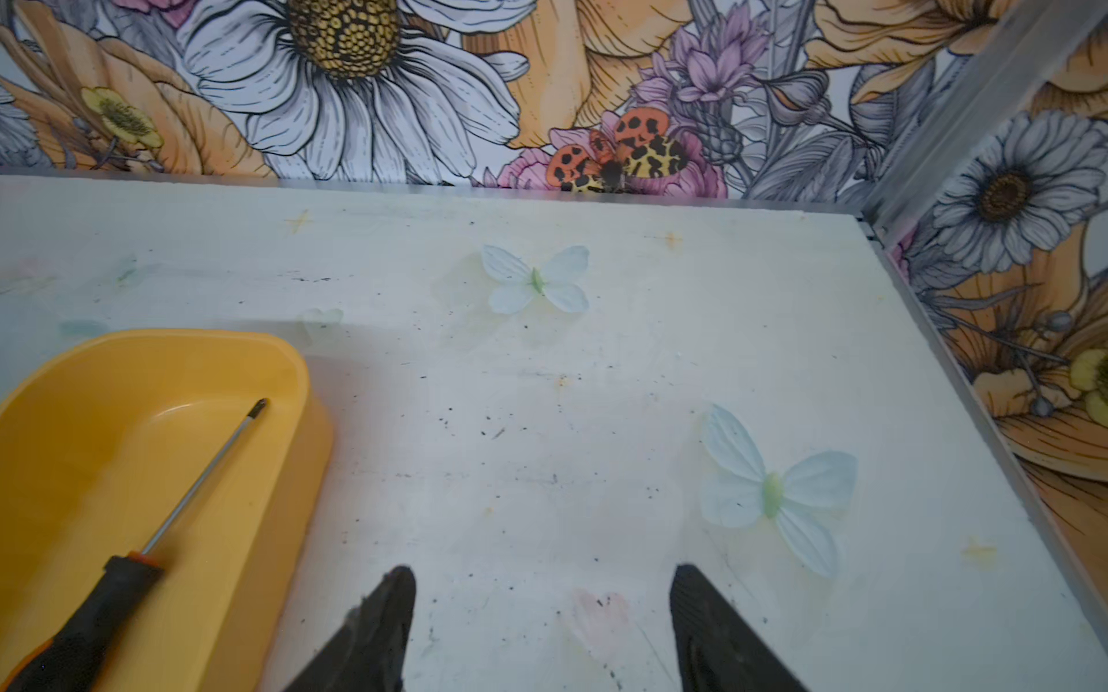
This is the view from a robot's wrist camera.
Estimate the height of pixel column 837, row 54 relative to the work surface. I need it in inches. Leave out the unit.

4.6

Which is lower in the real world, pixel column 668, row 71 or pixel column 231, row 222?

pixel column 231, row 222

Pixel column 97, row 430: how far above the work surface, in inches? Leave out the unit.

1.0

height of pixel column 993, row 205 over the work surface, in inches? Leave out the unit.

1.8

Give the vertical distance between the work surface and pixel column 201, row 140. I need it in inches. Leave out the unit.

0.7

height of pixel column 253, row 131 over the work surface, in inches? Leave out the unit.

1.2

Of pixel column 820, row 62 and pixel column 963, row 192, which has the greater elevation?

pixel column 820, row 62

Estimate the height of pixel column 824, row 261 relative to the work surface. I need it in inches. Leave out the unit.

0.0

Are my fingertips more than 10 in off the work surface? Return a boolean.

false

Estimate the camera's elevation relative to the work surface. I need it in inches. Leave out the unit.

10.1

